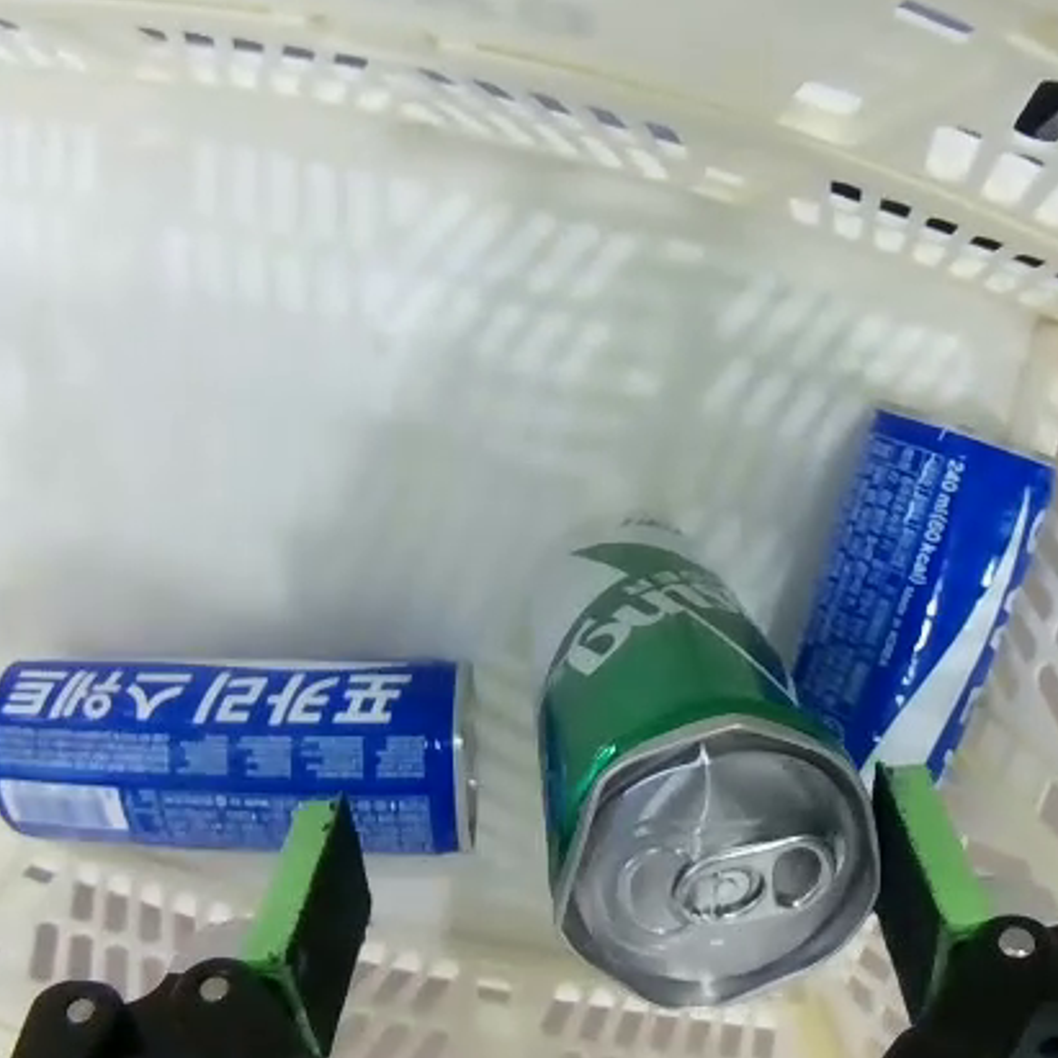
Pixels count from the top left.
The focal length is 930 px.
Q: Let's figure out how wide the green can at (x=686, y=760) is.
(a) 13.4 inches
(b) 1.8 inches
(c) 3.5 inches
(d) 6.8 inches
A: b
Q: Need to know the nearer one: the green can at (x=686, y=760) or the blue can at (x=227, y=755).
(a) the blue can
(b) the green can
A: b
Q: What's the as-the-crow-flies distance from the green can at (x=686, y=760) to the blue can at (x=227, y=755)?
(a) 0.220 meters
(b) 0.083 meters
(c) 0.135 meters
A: c
